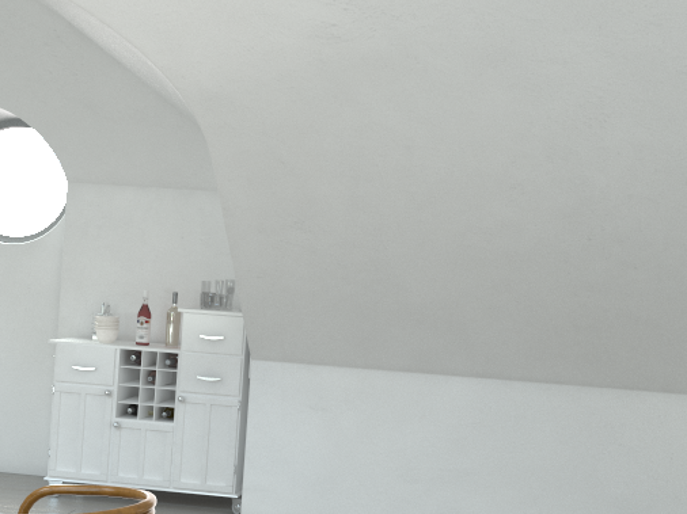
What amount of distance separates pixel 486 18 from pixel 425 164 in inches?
33.5

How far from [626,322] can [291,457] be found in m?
1.96

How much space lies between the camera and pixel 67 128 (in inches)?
282

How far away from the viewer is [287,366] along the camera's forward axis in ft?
21.6

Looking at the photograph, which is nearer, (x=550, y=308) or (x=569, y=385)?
(x=550, y=308)

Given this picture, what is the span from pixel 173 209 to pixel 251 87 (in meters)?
2.58

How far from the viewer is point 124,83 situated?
22.5ft

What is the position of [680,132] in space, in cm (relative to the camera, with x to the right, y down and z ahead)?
(135, -50, 486)

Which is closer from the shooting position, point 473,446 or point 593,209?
point 593,209

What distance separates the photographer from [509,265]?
5665mm

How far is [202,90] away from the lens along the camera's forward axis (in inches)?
197

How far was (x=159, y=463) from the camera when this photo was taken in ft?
22.5

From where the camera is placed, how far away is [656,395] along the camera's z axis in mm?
6361

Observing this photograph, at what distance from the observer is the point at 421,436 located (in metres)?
6.49

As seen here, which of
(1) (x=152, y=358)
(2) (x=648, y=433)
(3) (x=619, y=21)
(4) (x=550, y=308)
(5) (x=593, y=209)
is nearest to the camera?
(3) (x=619, y=21)

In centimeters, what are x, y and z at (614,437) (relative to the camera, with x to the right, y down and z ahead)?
(144, 96, 638)

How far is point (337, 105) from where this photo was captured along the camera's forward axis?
4973mm

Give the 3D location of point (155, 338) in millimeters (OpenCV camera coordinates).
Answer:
(-1163, 505, 7404)

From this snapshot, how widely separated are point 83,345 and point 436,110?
2.96 m

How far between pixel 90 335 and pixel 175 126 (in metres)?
1.44

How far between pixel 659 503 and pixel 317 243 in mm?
2344

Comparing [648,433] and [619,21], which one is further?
[648,433]

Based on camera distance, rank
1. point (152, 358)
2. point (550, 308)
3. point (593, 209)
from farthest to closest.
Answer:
point (152, 358) > point (550, 308) > point (593, 209)
